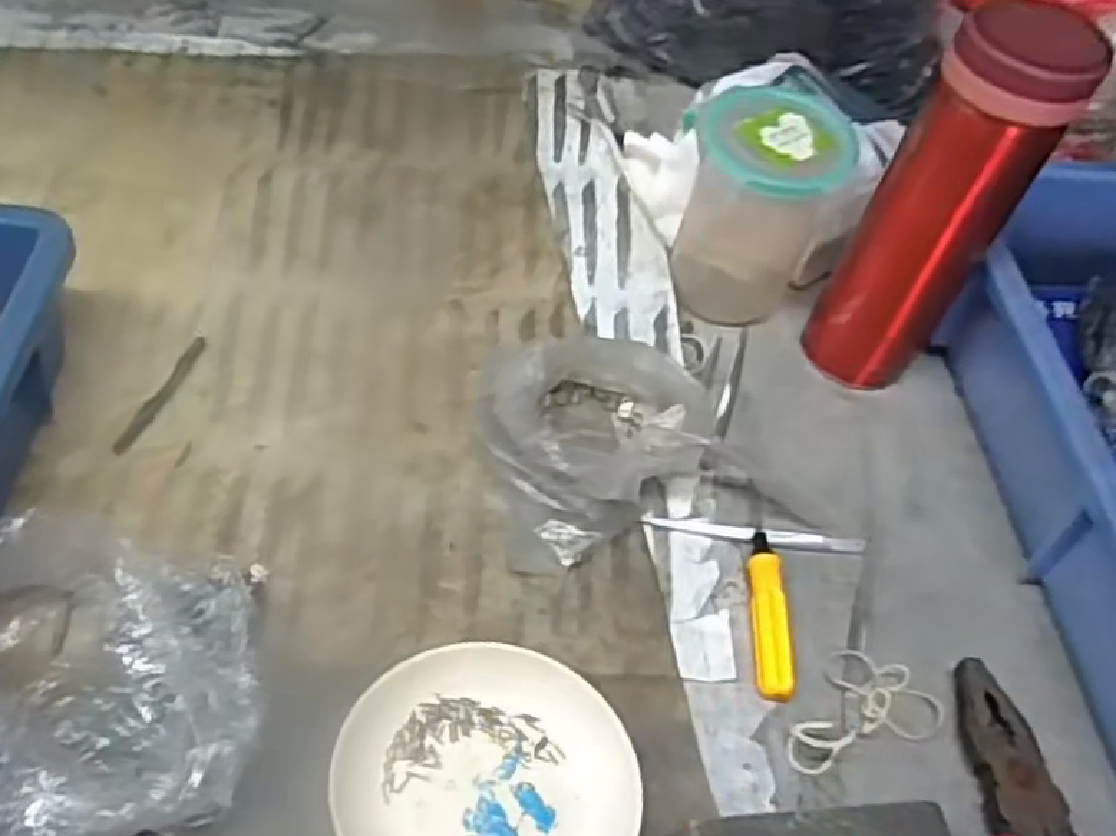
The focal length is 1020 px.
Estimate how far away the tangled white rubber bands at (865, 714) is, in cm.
44.6
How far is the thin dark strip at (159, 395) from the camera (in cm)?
51.9
